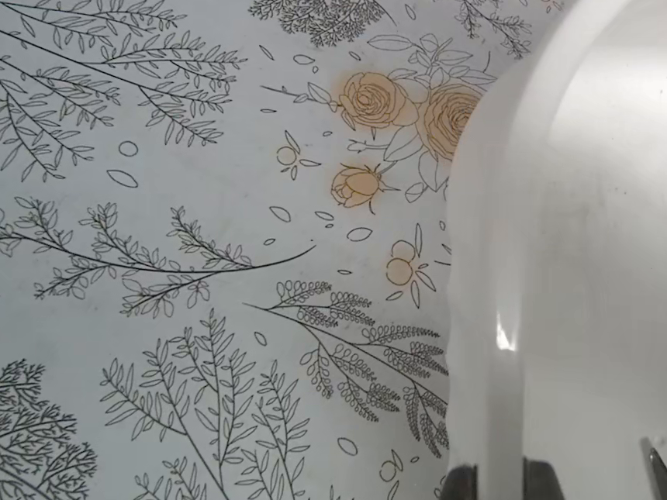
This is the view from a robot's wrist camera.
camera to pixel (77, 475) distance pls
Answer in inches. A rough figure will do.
8 in.
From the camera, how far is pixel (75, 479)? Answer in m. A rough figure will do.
0.19 m.
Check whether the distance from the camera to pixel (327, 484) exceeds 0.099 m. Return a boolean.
True
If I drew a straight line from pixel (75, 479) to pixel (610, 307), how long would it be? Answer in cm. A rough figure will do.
16 cm.
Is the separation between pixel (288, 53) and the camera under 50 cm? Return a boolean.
True
